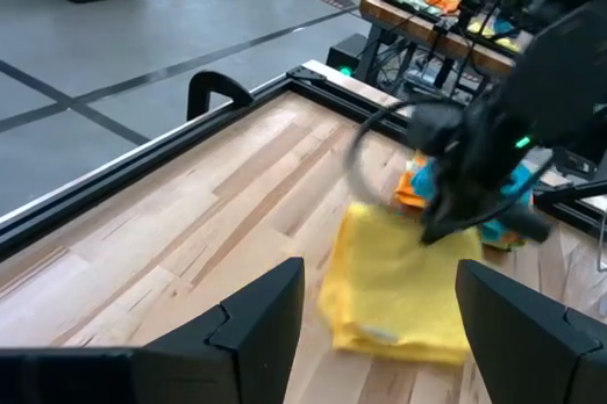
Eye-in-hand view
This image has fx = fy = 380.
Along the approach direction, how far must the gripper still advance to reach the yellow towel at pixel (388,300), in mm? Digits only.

224

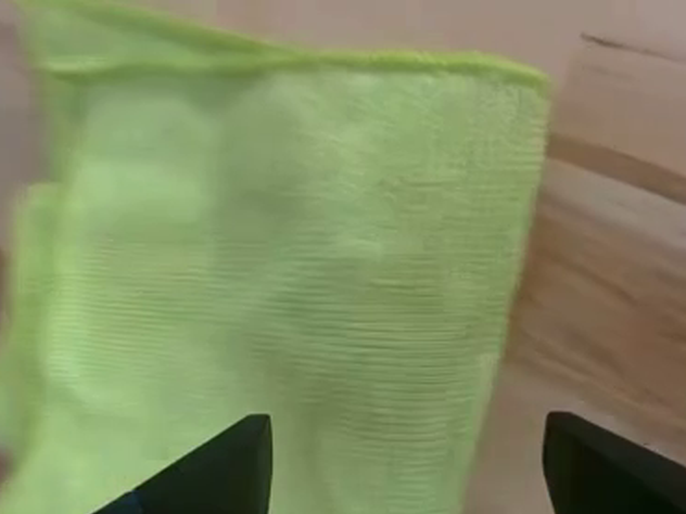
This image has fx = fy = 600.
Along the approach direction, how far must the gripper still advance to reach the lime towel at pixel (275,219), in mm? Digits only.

58

